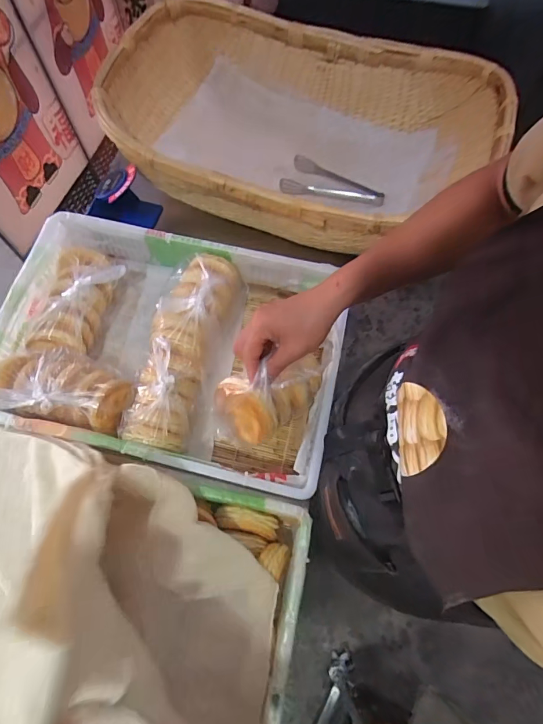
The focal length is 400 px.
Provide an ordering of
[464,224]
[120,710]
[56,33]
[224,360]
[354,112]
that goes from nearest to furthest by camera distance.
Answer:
[120,710], [464,224], [224,360], [354,112], [56,33]

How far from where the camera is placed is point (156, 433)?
0.647m

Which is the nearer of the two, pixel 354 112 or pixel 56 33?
pixel 354 112

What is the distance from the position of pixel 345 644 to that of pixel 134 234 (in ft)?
4.608

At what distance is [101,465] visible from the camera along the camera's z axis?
21.65 inches

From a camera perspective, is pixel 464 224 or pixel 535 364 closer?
pixel 535 364

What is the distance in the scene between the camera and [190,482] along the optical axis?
1.975 ft

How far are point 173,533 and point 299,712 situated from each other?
1183 millimetres

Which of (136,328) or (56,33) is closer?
(136,328)

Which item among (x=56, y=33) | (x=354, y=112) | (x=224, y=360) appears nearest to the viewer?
(x=224, y=360)

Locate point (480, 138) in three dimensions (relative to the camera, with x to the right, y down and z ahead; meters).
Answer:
(0.442, -0.475, 0.868)

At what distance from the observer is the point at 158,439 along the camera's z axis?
0.645 meters

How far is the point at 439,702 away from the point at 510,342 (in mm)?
1208

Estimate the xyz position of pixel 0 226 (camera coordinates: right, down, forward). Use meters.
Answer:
(-0.913, -0.457, 1.319)

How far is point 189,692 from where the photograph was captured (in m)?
0.532

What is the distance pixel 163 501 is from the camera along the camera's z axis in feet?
1.803

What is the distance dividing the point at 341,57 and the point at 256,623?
1.121 meters

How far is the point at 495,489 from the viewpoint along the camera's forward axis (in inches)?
11.37

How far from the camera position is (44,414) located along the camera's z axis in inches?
25.84

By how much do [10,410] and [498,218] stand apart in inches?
29.24

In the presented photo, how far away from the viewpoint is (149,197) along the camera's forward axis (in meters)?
0.936

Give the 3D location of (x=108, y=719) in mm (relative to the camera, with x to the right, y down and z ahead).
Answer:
(-139, 302, 344)

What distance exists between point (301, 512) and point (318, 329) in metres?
0.282
